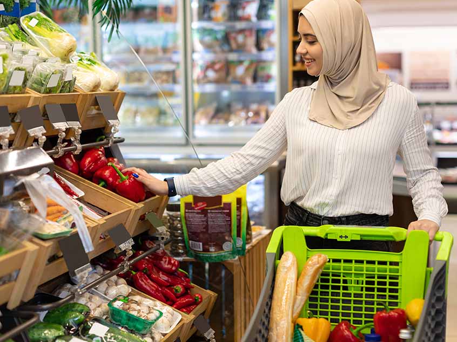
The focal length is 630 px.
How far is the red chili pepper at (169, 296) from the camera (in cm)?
246.3
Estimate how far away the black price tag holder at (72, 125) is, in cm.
208.8
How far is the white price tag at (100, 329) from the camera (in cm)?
197.9
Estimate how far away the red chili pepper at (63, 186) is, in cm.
211.9
